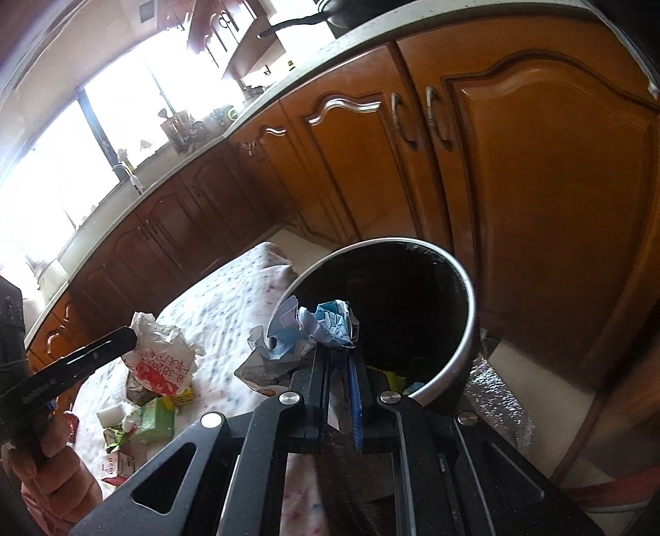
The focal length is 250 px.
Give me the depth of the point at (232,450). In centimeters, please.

About 6.2 cm

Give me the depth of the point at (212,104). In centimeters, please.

About 145.2 cm

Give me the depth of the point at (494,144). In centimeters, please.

About 27.3 cm

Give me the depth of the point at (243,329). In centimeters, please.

About 31.4 cm

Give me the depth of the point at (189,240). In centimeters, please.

About 139.6 cm

